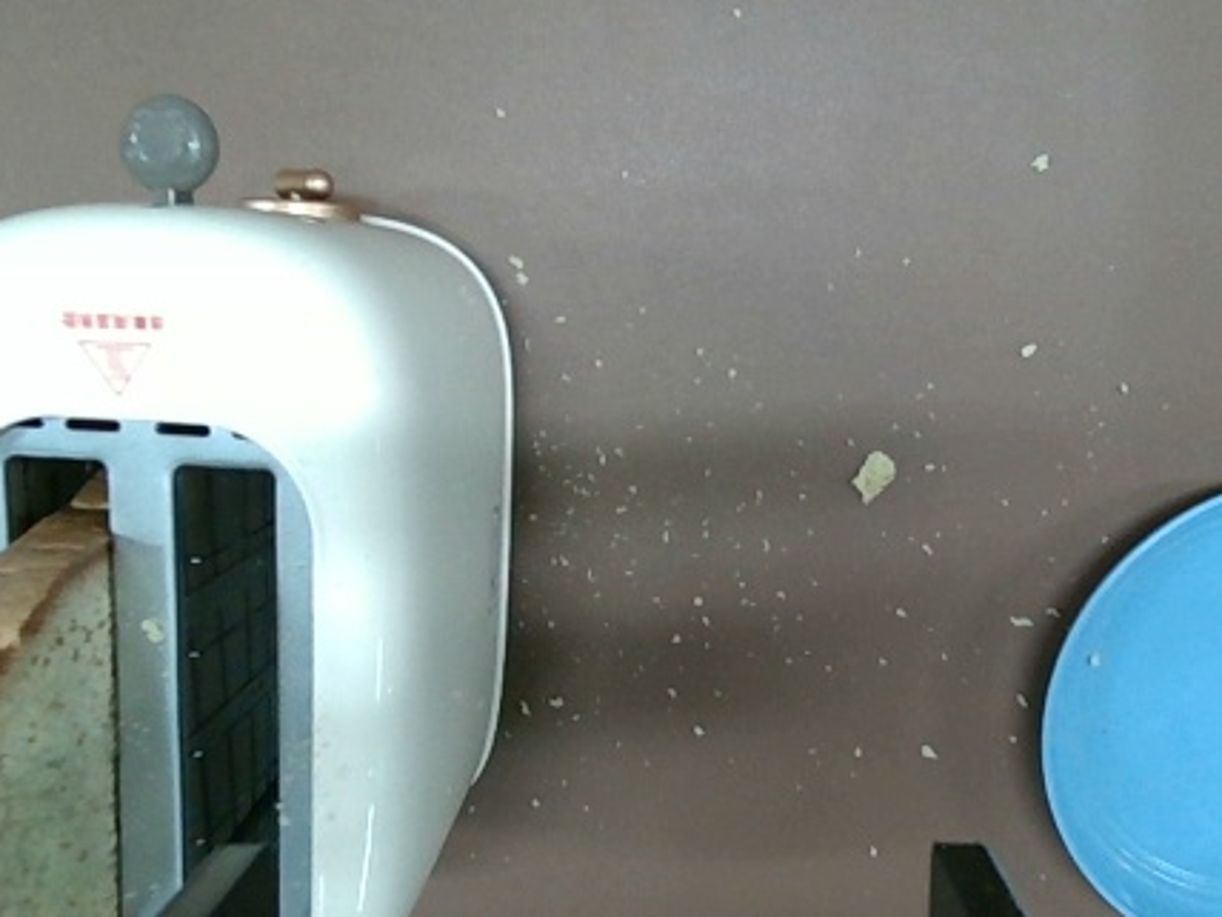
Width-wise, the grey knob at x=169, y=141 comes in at 0.9 inches.
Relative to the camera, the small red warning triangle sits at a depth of 10.1 inches.
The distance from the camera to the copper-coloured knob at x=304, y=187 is 14.2 inches.
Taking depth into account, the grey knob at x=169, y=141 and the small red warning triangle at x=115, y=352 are 2.1 inches apart.
